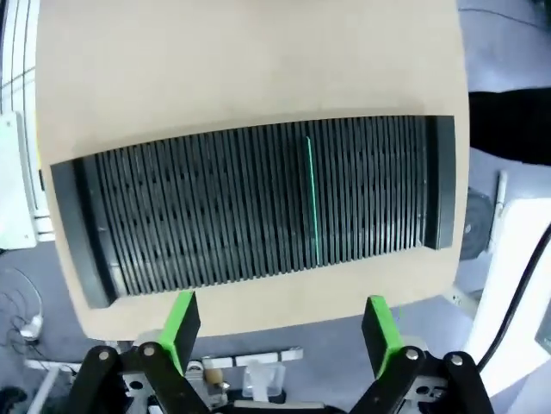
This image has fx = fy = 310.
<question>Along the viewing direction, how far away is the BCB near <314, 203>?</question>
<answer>~35.2 cm</answer>
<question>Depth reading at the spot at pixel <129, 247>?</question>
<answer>~33.2 cm</answer>
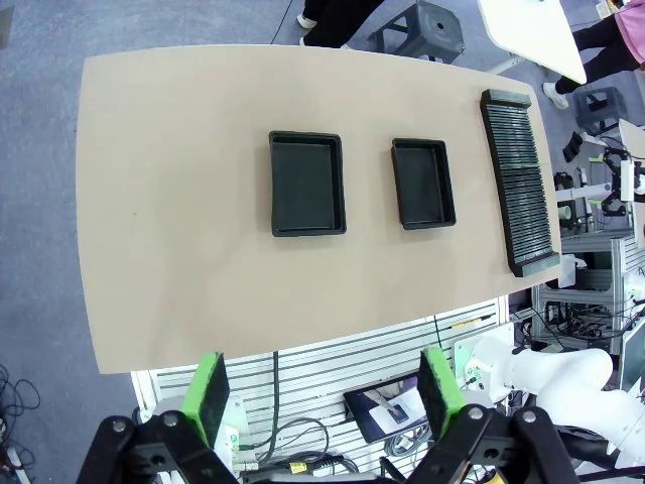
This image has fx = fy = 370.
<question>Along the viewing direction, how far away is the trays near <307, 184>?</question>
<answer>~67.2 cm</answer>
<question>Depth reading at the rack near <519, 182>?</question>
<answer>~84.3 cm</answer>
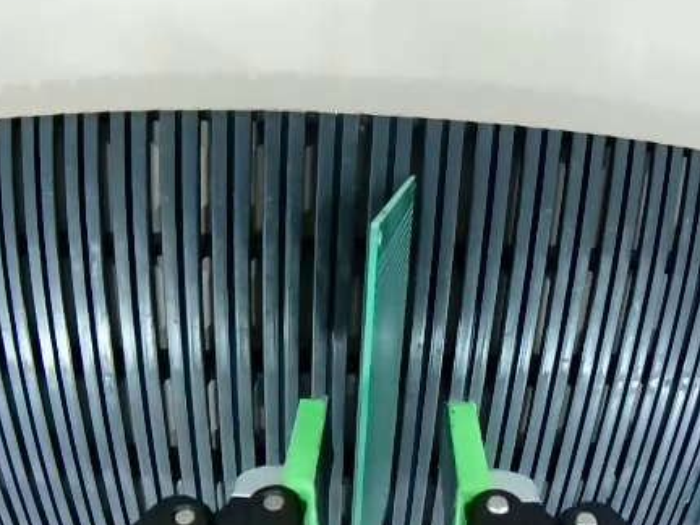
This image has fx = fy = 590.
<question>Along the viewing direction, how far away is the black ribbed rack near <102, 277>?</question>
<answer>~17.6 cm</answer>
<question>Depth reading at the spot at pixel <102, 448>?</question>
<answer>~19.4 cm</answer>
